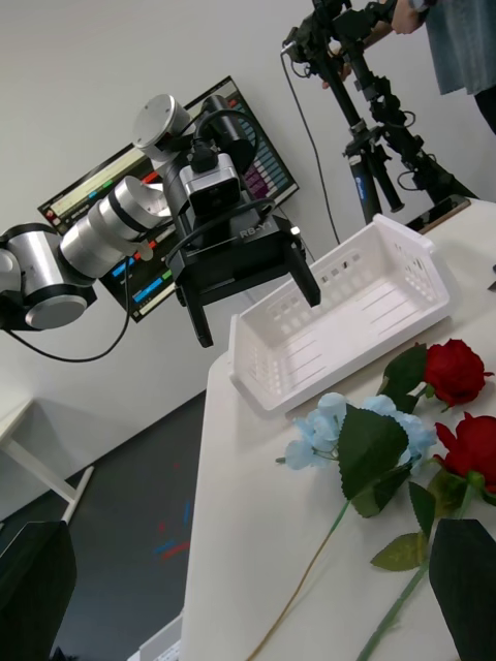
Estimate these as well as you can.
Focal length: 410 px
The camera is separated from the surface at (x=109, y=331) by 105.1 inches.
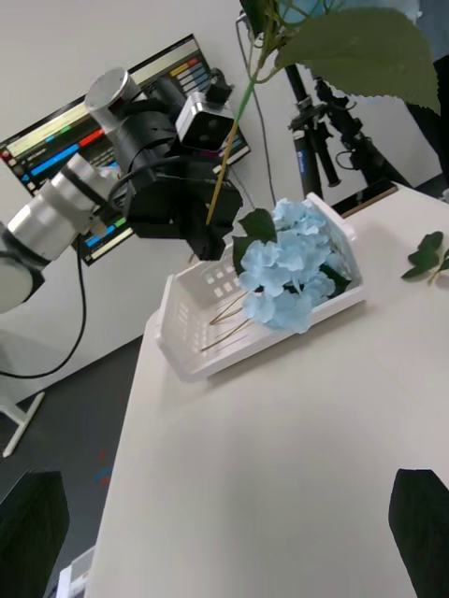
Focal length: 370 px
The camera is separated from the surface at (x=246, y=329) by 27.8 inches.
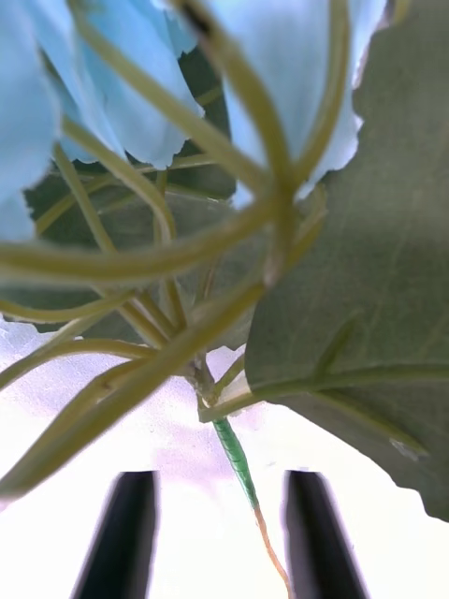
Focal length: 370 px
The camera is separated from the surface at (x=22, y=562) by 5.7 inches.
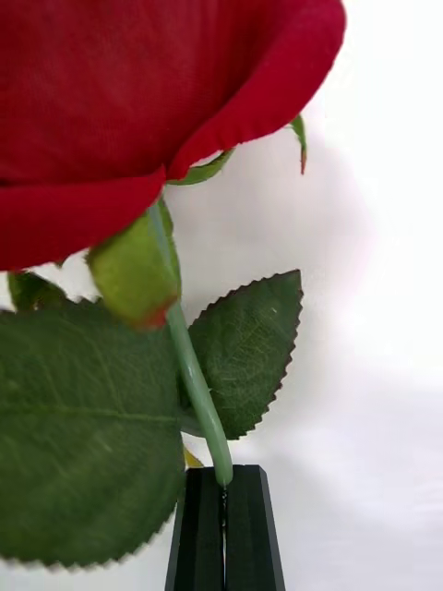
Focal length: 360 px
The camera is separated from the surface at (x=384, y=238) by 4.7 inches.
